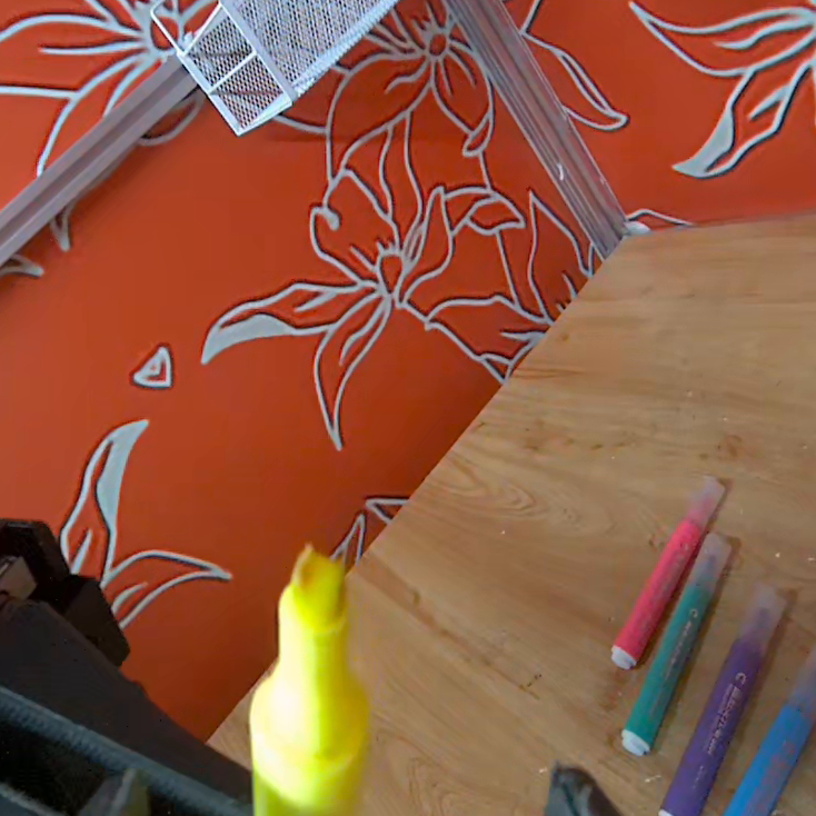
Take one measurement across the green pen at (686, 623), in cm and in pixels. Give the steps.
Real span ~ 13.6 cm
Endpoints: (633, 753), (722, 539)
Apparent span = sqrt((722 - 633)**2 + (753 - 539)**2) = 232 px
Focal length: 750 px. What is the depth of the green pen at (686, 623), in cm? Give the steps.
Depth = focal length * real span / apparent span = 750 * 13.6 / 232 = 44.0 cm
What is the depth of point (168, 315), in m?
0.692
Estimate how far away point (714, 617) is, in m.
0.438
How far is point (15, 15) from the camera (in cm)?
62.2
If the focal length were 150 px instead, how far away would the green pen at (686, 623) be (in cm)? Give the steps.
Depth = focal length * real span / apparent span = 150 * 13.6 / 232 = 8.8 cm
